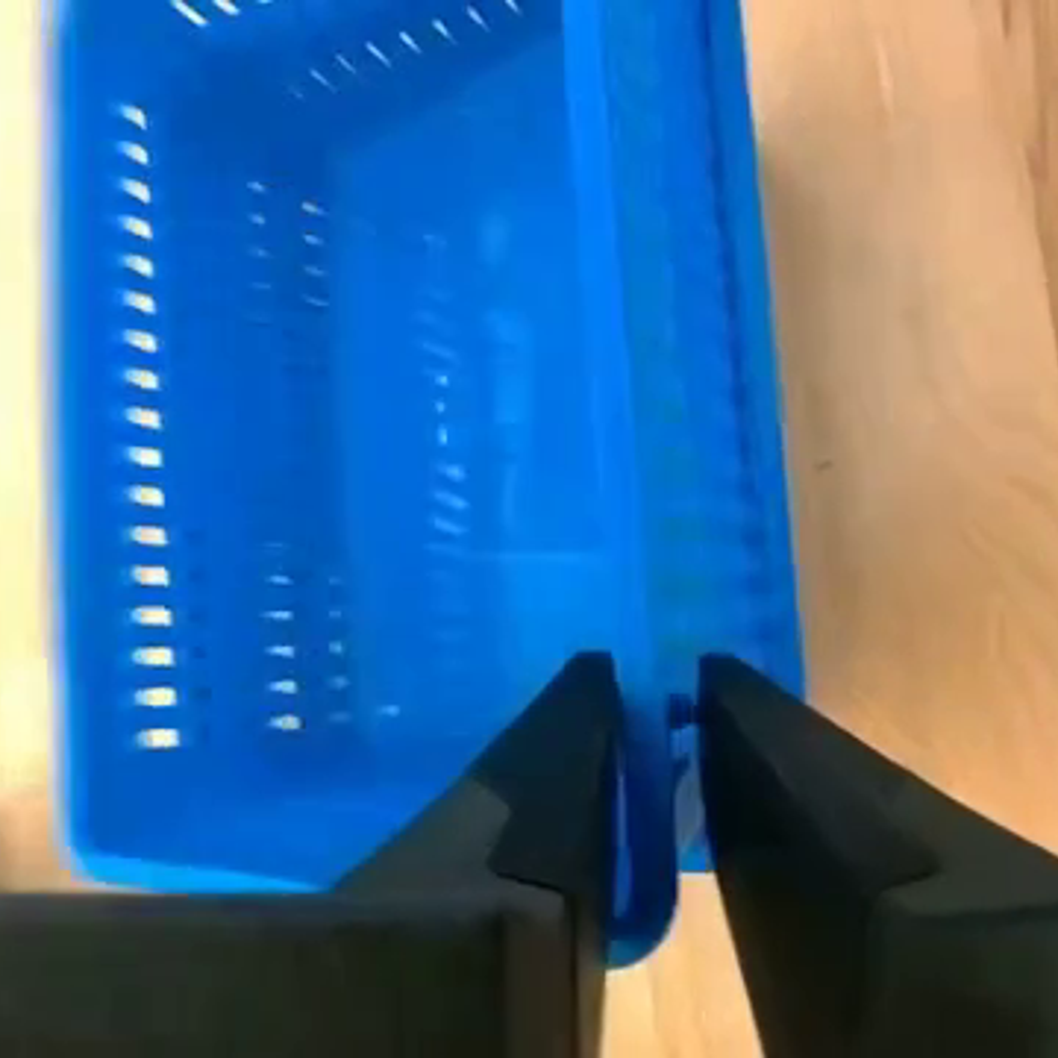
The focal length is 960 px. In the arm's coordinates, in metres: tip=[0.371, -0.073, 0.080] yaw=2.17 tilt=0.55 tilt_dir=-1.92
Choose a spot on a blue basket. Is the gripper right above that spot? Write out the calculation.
Blue basket: pixel (418, 395)
Where the gripper would land: (660, 704)
Offset right in the picture ≈ -0.063 m
Offset up in the picture ≈ 0.054 m
Picture right, in the arm's axes = (cos(yaw), sin(yaw)) = (cos(2.17), sin(2.17)) = (-0.564, 0.826)
Picture up, in the arm's axes = (-sin(yaw), cos(yaw)) = (-0.826, -0.564)
Move = offset right * picture right + offset up * picture up = -0.063 * (-0.564, 0.826) + 0.054 * (-0.826, -0.564) = (-0.009, -0.082) m
Target = tip + move = (0.371, -0.073) + (-0.009, -0.082) = (0.362, -0.155) m
Distance to move = sqrt((-0.009)^2 + (-0.082)^2) = 0.082 m
Lined up (within 0.02 m)? 0.082 >= 0.02, so no
